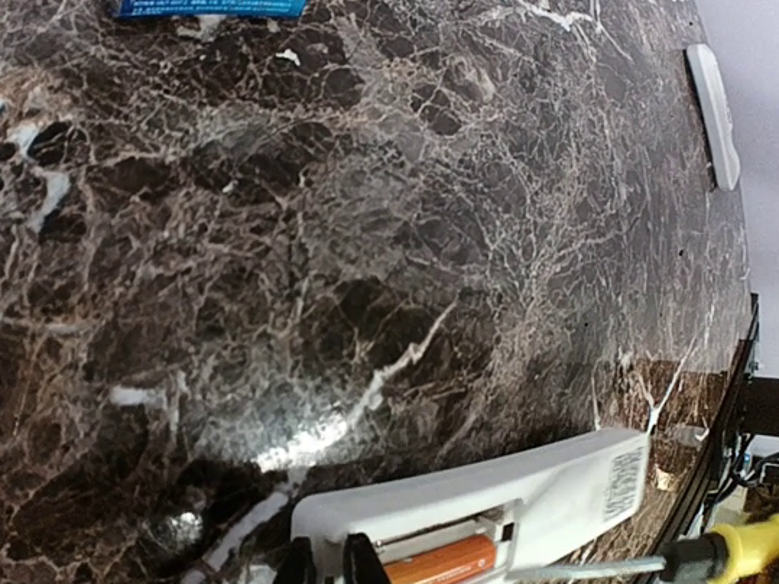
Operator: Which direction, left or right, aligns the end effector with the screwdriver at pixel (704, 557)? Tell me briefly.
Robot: With the gripper as reference, the screwdriver at pixel (704, 557) sits to the right.
